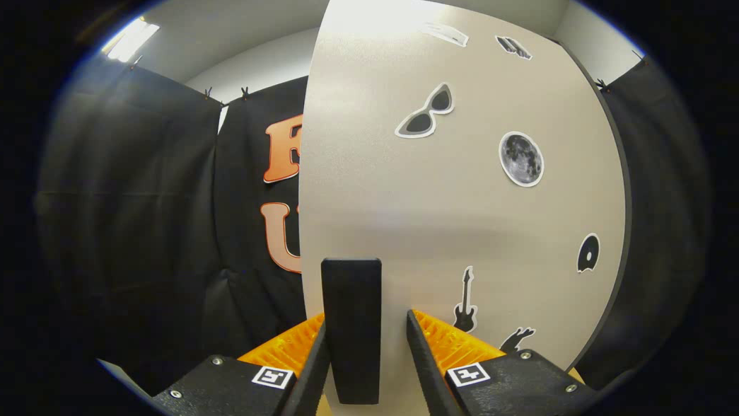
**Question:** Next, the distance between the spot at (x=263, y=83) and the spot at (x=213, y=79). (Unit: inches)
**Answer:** 27.7 inches

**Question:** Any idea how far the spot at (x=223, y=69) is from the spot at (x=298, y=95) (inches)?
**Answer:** 40.2 inches

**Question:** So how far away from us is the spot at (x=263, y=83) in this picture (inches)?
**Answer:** 39.6 inches

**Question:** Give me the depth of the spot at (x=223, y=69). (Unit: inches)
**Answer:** 45.9 inches

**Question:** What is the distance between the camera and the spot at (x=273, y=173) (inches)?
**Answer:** 35.3 inches

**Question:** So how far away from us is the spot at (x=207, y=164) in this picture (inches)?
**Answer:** 36.6 inches

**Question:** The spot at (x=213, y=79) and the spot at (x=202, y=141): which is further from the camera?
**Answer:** the spot at (x=213, y=79)

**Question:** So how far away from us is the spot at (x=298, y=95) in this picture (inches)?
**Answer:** 35.4 inches

